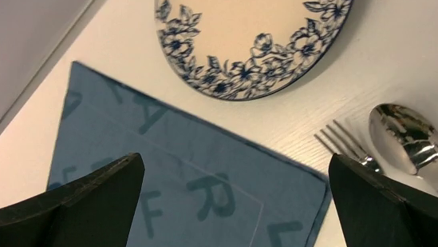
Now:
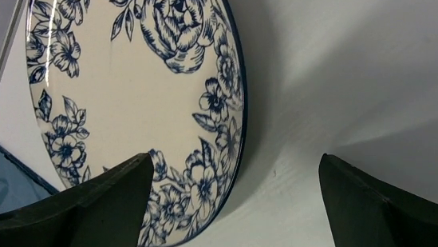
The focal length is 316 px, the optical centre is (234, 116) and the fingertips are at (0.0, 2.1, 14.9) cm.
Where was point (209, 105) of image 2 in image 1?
out of view
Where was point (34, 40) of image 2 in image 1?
out of view
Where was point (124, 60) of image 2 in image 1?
out of view
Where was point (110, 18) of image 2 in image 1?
out of view
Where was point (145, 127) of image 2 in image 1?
[257, 19]
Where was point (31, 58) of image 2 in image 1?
out of view
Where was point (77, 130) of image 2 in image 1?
[188, 30]
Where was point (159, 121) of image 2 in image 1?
[271, 13]
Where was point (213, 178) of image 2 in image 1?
[317, 40]
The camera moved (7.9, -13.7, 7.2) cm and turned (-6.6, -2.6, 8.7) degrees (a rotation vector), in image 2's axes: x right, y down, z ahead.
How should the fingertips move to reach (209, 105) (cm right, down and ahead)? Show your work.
In image 1: out of view, so can't triangulate
Estimated depth: about 17.5 cm
Right of the camera = (x - centre x) * depth / focal length = (209 - 234) * 17.5 / 316 = -1.4 cm
Down from the camera = (y - centre y) * depth / focal length = (105 - 116) * 17.5 / 316 = -0.6 cm
Offset = (right, down, depth) - fingertips = (-1.4, -0.6, 17.5) - (0.0, 2.1, 14.9) = (-1.4, -2.7, 2.6) cm
Between the fingers? no
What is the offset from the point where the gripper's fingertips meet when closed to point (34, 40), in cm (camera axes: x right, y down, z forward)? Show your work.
In image 1: out of view, so can't triangulate
Estimated depth: about 25.0 cm
Right of the camera: about -16.0 cm
Down from the camera: about -6.1 cm
Offset = (right, down, depth) - fingertips = (-16.0, -6.1, 25.0) - (0.0, 2.1, 14.9) = (-16.0, -8.2, 10.1) cm
Between the fingers? no
